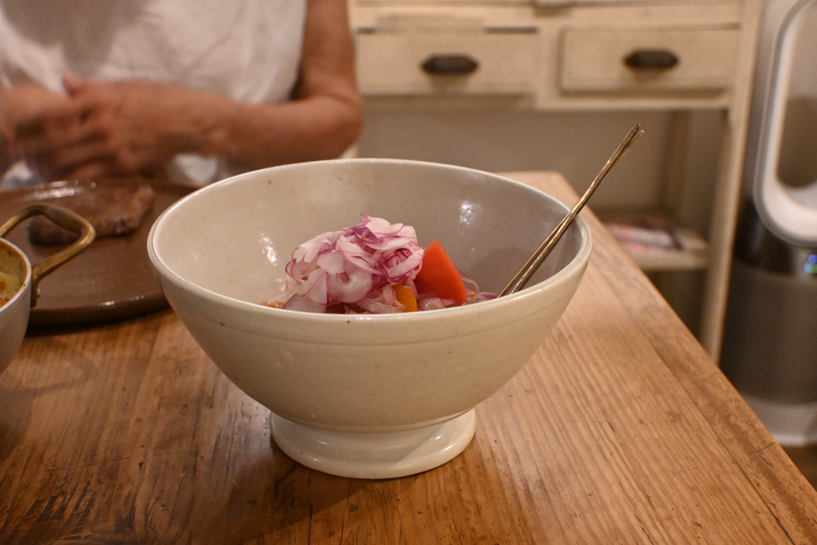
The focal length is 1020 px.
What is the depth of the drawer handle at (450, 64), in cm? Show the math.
Edge pixels: (421, 64), (478, 64)
Actual size ≈ 8.6 cm
Size in pixels = 478 - 421 = 57 px
Distance = focal length * actual size / size in pixels = 1020 * 8.6 / 57 = 153.9 cm
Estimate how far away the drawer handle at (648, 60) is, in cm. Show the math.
Edge pixels: (624, 58), (678, 60)
Actual size ≈ 8.4 cm
Size in pixels = sqrt((678 - 624)^2 + (60 - 58)^2) = 54 px
Distance = focal length * actual size / size in pixels = 1020 * 8.4 / 54 = 158.7 cm
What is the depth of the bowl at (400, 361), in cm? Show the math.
Edge pixels: (147, 250), (591, 250)
Actual size ≈ 22.4 cm
Size in pixels = 591 - 147 = 444 px
Distance = focal length * actual size / size in pixels = 1020 * 22.4 / 444 = 51.5 cm
